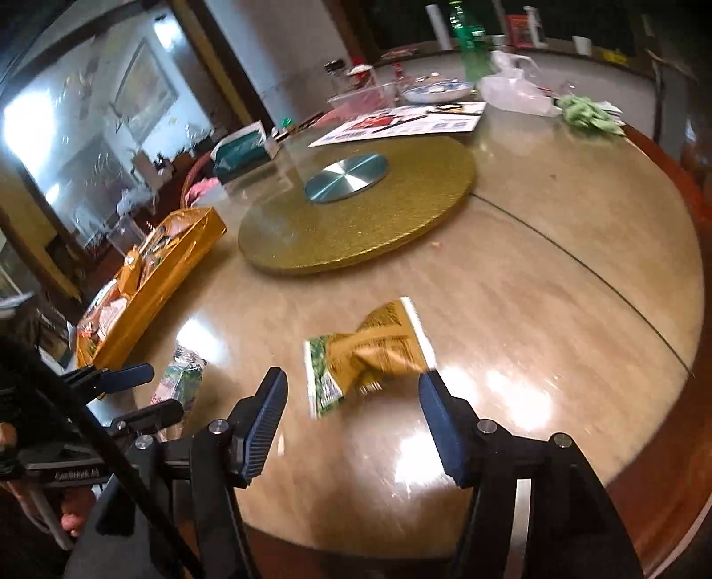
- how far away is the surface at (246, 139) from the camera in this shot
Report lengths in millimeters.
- 492 millimeters
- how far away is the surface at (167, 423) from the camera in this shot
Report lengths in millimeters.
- 138 millimeters
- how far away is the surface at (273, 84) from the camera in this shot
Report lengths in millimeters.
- 1471 millimeters
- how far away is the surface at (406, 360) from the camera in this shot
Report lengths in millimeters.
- 130 millimeters
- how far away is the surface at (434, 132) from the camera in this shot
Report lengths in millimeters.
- 342 millimeters
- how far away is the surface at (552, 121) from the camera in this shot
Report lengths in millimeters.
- 299 millimeters
